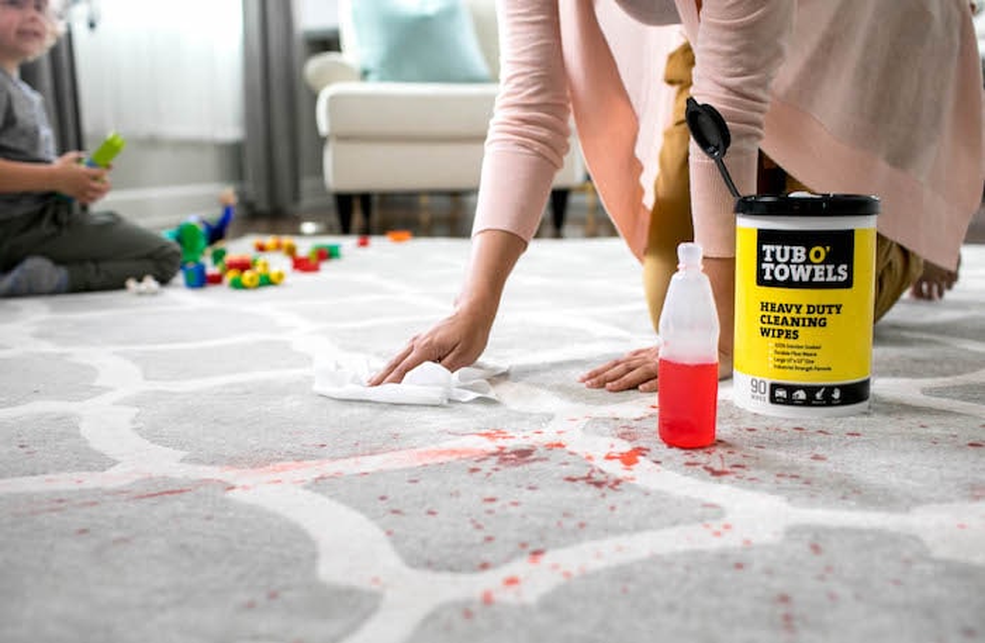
Confirm or deny: the cleaning wipes container is wider than 9 cm.
Answer: Yes
Confirm or deny: the plastic bottle with red liquid is wider than 10 cm.
Answer: No
Which is nearer to the camera, would you say: the white cleaning wipe or the armchair cushion at <405, 111>?
Answer: The white cleaning wipe
Give the depth of the cleaning wipes container relative to the camera.
Answer: 150 cm
I'd like the real length of the cleaning wipes container, please.
Answer: 22 cm
What's the distance from my viewpoint to the black container lid?
Answer: 148 cm
